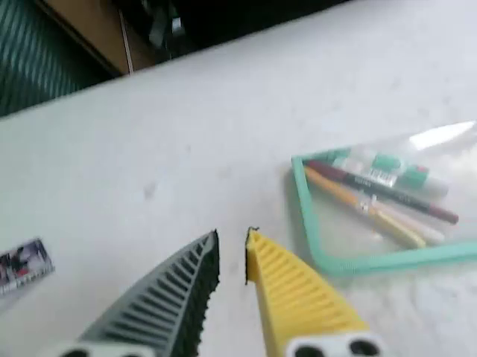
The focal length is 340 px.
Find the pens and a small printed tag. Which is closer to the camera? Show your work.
Pens: at (379, 187), depth ~ 33.5 cm
Small printed tag: at (22, 264), depth ~ 38.0 cm
Comparison: 33.5 < 38.0
Answer: pens
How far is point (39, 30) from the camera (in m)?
0.94
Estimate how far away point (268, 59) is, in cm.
45.4
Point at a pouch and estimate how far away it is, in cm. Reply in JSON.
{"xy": [373, 256], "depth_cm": 29.9}
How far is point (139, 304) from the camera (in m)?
0.09
